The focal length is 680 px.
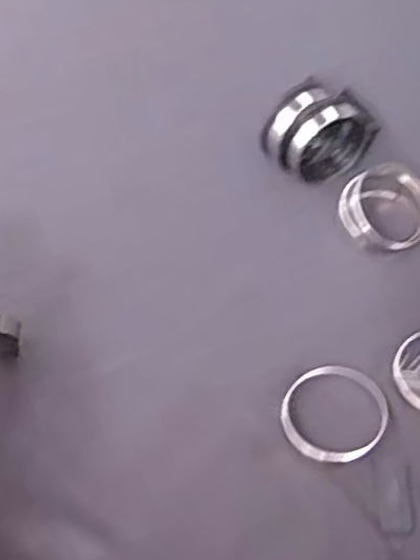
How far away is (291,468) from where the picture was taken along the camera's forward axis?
435 mm

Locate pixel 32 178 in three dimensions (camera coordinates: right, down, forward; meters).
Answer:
(-0.164, -0.091, 0.663)

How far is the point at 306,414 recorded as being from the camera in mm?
458

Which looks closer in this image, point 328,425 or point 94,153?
point 328,425

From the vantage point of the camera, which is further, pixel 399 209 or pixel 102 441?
pixel 399 209

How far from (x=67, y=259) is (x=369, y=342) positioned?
0.261m

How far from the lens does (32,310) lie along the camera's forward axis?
1.767 ft

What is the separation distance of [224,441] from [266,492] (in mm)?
47

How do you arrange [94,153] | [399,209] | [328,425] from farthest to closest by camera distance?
1. [94,153]
2. [399,209]
3. [328,425]

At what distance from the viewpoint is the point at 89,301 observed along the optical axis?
54.5cm

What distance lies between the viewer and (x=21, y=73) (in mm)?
729

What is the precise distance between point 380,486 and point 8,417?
25.6 centimetres

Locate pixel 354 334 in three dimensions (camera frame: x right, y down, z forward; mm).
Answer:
(108, 41, 499)

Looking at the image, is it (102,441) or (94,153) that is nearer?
(102,441)

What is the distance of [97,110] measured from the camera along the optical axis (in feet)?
2.308

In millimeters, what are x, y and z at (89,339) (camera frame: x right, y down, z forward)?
(-91, 47, 518)

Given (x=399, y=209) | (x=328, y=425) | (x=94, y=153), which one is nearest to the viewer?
(x=328, y=425)

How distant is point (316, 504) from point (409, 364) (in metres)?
0.130

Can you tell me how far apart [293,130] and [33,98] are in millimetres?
283

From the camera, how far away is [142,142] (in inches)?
26.72

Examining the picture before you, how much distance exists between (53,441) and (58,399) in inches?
1.32

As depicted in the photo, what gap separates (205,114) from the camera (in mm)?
683

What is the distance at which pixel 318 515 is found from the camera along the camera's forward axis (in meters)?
0.417
